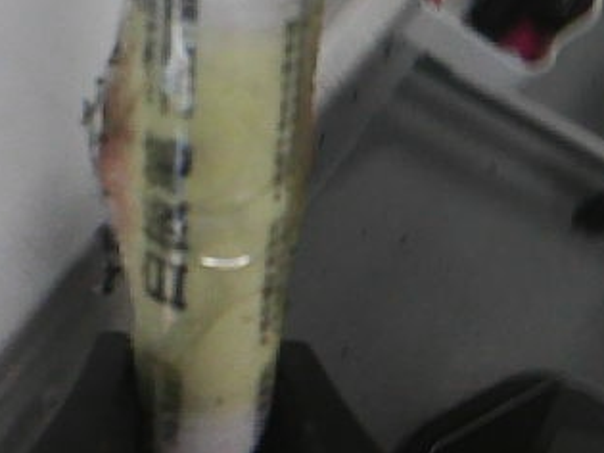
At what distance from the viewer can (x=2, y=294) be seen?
0.522 feet

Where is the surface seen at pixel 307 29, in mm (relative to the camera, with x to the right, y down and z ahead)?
(1, -20, 94)

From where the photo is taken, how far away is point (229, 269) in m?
0.100

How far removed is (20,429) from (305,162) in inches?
3.44

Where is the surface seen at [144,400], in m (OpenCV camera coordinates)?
(-0.016, 0.018, 0.098)

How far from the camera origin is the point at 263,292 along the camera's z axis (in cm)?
10.4

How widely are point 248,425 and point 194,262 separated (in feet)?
0.072

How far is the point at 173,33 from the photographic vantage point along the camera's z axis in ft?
0.295

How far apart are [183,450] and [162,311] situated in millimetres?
16

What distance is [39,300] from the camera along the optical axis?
0.164m

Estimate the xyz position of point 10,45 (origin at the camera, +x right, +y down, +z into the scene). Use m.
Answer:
(-0.048, -0.030, 0.150)

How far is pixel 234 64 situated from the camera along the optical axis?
0.299 ft

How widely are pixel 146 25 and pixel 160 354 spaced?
36 millimetres

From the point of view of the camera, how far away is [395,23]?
205mm

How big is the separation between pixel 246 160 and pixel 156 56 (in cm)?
1.4

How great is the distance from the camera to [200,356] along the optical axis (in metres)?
0.104

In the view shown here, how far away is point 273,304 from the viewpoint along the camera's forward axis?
0.106 metres
